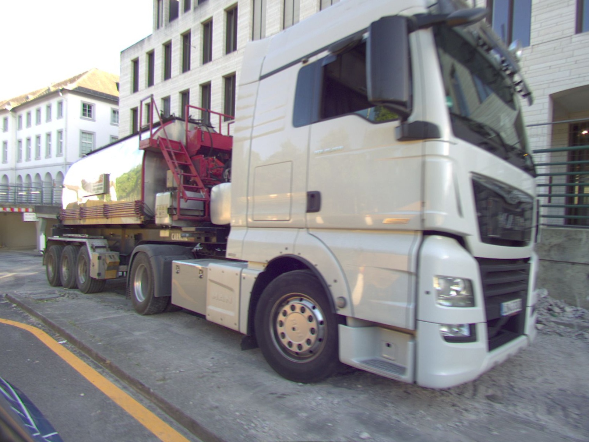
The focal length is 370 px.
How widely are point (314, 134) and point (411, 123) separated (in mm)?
981

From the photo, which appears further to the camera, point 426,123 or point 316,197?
point 316,197

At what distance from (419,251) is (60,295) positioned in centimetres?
779

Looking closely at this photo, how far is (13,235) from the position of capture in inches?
1203

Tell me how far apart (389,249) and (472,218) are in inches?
23.1

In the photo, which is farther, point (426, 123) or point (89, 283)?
point (89, 283)

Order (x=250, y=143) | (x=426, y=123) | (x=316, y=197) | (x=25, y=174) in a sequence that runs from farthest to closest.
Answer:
(x=25, y=174)
(x=250, y=143)
(x=316, y=197)
(x=426, y=123)

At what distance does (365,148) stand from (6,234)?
37.1 m

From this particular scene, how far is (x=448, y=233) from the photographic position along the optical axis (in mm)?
2490

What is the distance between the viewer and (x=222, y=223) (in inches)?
217

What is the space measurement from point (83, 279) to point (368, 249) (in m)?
7.63

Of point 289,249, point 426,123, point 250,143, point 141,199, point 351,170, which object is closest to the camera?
point 426,123

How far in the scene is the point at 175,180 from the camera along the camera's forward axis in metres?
6.45

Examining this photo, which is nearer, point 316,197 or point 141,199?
point 316,197

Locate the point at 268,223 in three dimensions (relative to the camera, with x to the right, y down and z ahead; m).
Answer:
(-0.26, 0.03, 3.64)

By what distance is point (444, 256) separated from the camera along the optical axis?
7.69 ft

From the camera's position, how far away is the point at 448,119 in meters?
2.42

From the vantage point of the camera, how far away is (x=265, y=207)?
3687 mm

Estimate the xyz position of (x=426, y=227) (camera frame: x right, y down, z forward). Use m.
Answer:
(0.91, 0.04, 2.48)

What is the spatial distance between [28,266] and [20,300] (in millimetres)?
11344

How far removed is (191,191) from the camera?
603cm

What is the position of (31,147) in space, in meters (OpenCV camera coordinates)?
(-30.54, -8.35, 44.26)

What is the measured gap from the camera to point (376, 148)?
273 centimetres
